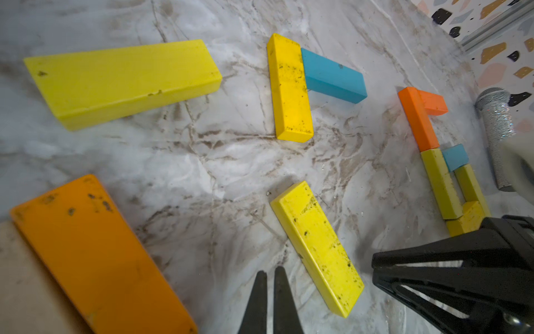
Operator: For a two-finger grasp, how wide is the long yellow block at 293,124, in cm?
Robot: 3.2 centimeters
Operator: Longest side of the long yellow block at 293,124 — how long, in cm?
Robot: 9.2 centimeters
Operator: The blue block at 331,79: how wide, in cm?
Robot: 3.4 centimeters
